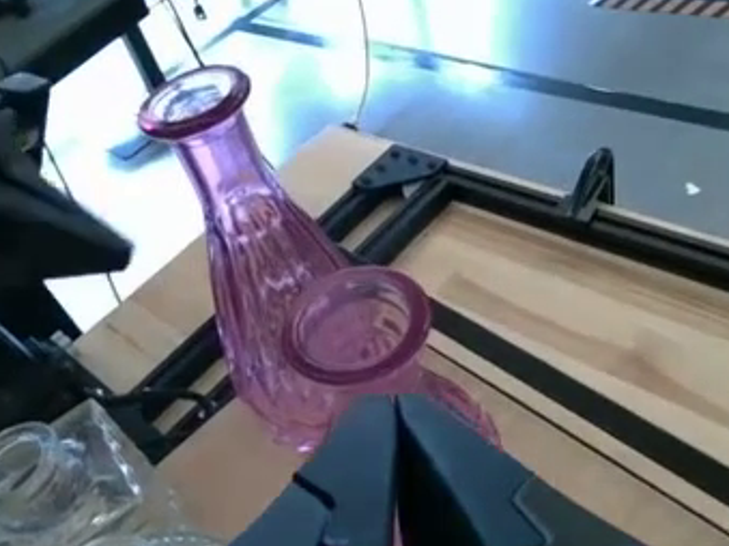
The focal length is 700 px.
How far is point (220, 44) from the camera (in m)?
3.020
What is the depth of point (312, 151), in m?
0.691
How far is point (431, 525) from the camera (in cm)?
8.1
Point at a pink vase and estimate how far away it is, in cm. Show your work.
Pixel: (274, 254)
Opposite edges: (212, 274), (321, 234)
Apparent size = sqrt((321 - 212)^2 + (274 - 234)^2) = 116 px
Actual size ≈ 3.9 cm
Distance from the camera = focal length * actual size / apparent size = 700 * 3.9 / 116 = 23.5 cm
